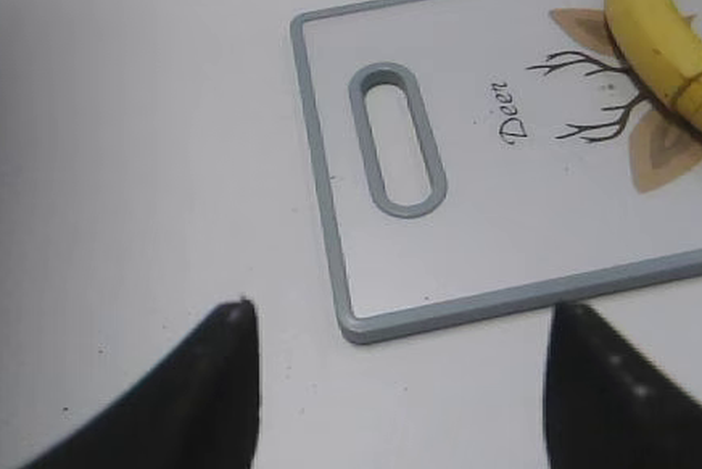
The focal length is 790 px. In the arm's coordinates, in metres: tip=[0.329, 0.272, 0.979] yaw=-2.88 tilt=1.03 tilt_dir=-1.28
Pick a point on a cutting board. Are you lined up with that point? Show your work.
Cutting board: pixel (548, 187)
Spot straight below the gripper: below the image
Gap right in the image ≈ 0.070 m
Gap up in the image ≈ 0.177 m
Image right, in the arm's axes = (cos(yaw), sin(yaw)) = (cos(-2.88), sin(-2.88)) = (-0.966, -0.259)
Image up, in the arm's axes = (-sin(yaw), cos(yaw)) = (0.259, -0.966)
Move = gap right × image right + gap up × image up = 0.070 × (-0.966, -0.259) + 0.177 × (0.259, -0.966) = (-0.022, -0.189) m
New position = tip + move = (0.329, 0.272) + (-0.022, -0.189) = (0.307, 0.083) m
Length of the move = √((-0.022)² + (-0.189)²) = 0.190 m
Lined up (within 0.02 m)? 0.190 ≥ 0.02, so no
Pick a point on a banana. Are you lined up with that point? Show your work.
Banana: pixel (691, 79)
Spot straight below the gripper: below the image
Gap right in the image ≈ 0.141 m
Gap up in the image ≈ 0.220 m
Image right, in the arm's axes = (cos(yaw), sin(yaw)) = (cos(-2.88), sin(-2.88)) = (-0.966, -0.259)
Image up, in the arm's axes = (-sin(yaw), cos(yaw)) = (0.259, -0.966)
Move = gap right × image right + gap up × image up = 0.141 × (-0.966, -0.259) + 0.220 × (0.259, -0.966) = (-0.079, -0.249) m
New position = tip + move = (0.329, 0.272) + (-0.079, -0.249) = (0.250, 0.023) m
Length of the move = √((-0.079)² + (-0.249)²) = 0.261 m
Lined up (within 0.02 m)? 0.261 ≥ 0.02, so no
